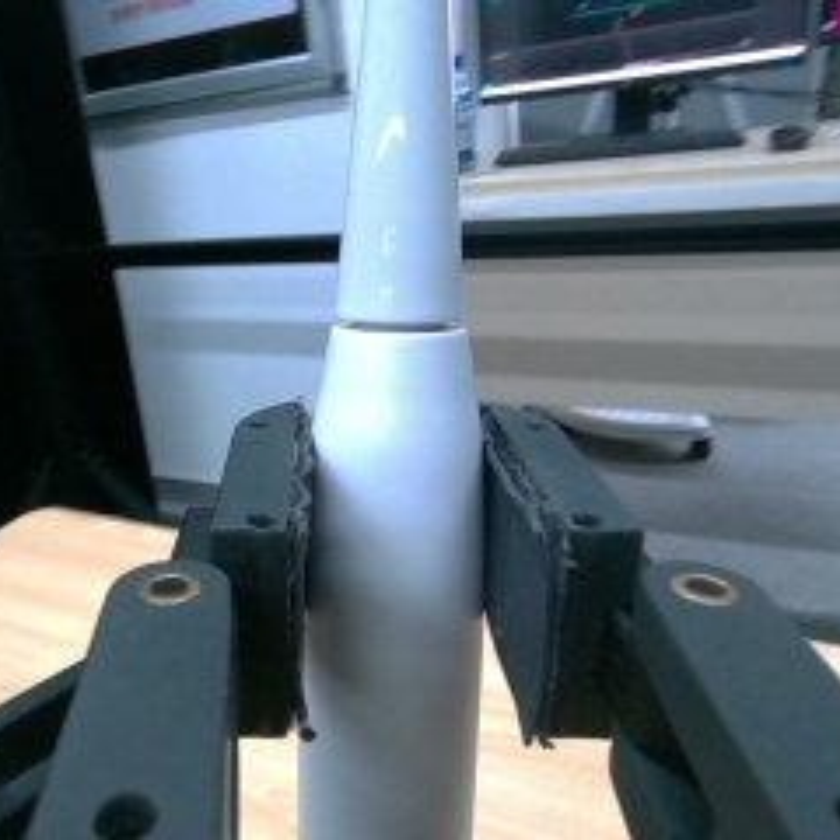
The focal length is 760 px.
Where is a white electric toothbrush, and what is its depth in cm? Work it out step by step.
Location: (393, 565)
Endpoints: (315, 418), (476, 422)
Span in pixels = √((476 - 315)² + (422 - 418)²) = 161 px
Actual span ≈ 2.0 cm
Distance = focal length · actual span / span in pixels = 760 · 2.0 / 161 = 9.4 cm
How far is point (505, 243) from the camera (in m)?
1.031
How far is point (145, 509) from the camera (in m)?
1.725
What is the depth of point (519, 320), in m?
1.351
